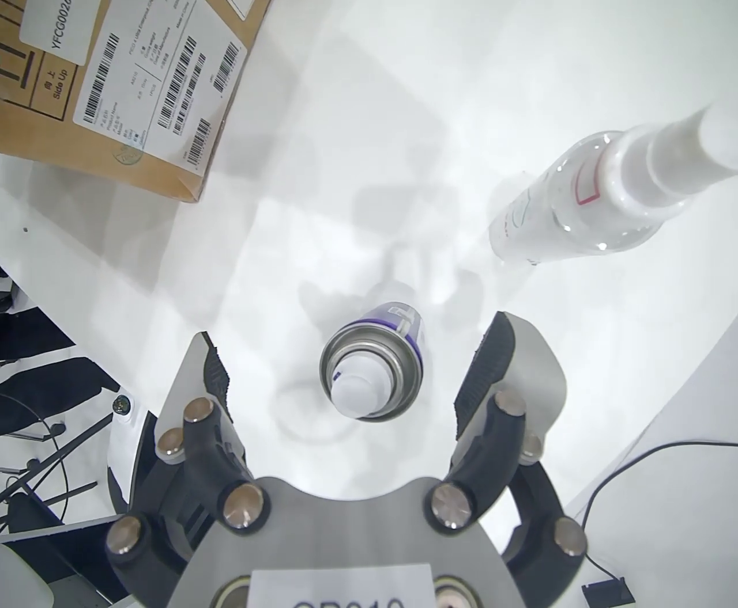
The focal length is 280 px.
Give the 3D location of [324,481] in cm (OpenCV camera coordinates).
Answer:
(-3.0, 15.3, 24.1)

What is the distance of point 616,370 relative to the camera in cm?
16.7

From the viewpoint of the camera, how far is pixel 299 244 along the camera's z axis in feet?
0.701

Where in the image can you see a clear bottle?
[583, 202]

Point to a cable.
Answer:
(647, 453)

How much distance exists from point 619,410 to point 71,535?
0.884 m

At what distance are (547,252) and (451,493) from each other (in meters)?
0.102

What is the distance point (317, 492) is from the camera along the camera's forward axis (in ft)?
0.804

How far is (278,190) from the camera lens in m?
0.211

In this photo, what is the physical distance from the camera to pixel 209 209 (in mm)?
230

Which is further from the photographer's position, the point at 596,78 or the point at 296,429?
the point at 296,429

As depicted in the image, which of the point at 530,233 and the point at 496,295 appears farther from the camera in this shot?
the point at 496,295

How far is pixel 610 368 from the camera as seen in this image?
0.549 ft

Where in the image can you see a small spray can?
[370, 375]

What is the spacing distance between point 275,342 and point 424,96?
0.211m

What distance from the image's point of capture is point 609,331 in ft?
0.540

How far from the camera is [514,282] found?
0.176 metres

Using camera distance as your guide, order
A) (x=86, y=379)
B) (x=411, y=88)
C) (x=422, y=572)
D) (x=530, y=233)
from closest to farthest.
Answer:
(x=422, y=572)
(x=530, y=233)
(x=411, y=88)
(x=86, y=379)

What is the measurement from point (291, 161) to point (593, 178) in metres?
0.192

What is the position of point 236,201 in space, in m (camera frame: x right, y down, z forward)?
(-0.100, -0.084, 0.222)
